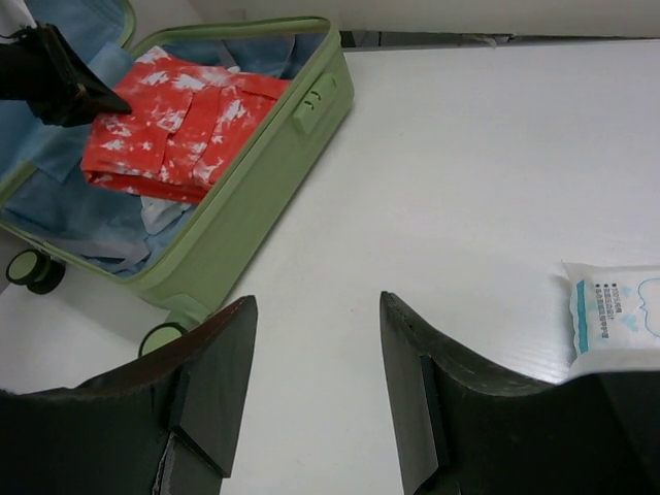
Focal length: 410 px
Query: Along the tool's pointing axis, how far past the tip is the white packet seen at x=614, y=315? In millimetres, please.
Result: 67 mm
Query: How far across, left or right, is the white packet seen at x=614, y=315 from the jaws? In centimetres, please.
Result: 20.7 cm to the right
